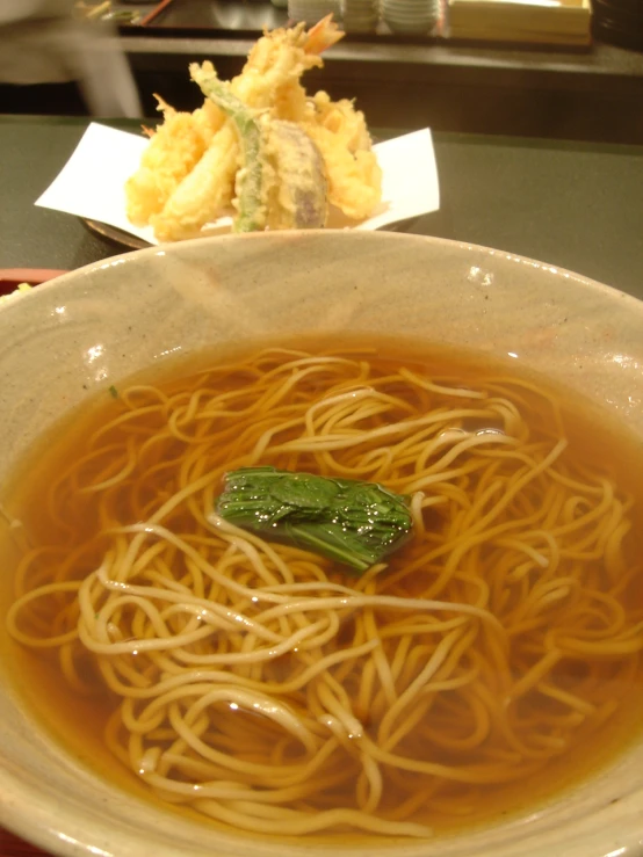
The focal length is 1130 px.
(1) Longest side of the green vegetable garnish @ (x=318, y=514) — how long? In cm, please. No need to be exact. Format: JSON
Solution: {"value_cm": 5}
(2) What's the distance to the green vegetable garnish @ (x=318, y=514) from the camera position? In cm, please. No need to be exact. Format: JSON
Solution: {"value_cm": 28}
